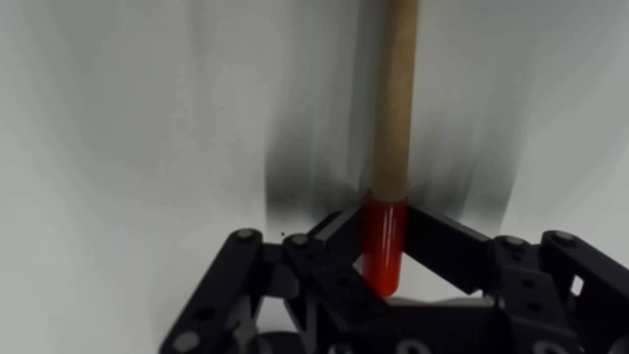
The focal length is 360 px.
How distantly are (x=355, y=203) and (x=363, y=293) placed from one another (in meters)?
0.071

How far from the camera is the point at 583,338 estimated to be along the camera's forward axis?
3.95 inches

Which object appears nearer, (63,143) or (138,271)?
(63,143)

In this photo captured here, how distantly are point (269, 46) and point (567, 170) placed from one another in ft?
0.441

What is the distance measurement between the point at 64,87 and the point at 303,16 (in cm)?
9.7

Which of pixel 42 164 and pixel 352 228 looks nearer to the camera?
pixel 352 228

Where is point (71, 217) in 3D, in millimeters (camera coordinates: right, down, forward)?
(-112, 19, 166)

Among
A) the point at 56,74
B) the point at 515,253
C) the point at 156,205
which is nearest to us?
the point at 515,253

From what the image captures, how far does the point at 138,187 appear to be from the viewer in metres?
0.159

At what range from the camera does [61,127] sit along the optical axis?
0.486ft

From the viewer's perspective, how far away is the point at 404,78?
5.10 inches

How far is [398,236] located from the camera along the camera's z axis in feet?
0.486

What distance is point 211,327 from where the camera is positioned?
0.085m

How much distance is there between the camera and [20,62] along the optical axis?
13.8cm

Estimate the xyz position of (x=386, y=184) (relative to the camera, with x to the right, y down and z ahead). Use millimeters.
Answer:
(29, 3, 142)

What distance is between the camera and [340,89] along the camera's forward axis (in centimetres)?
14.1

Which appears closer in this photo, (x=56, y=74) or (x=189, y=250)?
(x=56, y=74)

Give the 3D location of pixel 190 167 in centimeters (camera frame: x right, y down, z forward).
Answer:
(-5.3, -0.4, 15.5)

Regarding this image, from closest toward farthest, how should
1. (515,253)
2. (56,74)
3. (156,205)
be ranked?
(515,253) → (56,74) → (156,205)

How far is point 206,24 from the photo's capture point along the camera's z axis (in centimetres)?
13.2

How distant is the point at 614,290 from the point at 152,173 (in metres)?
0.166

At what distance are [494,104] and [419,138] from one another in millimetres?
31

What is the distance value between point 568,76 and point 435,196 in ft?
0.222
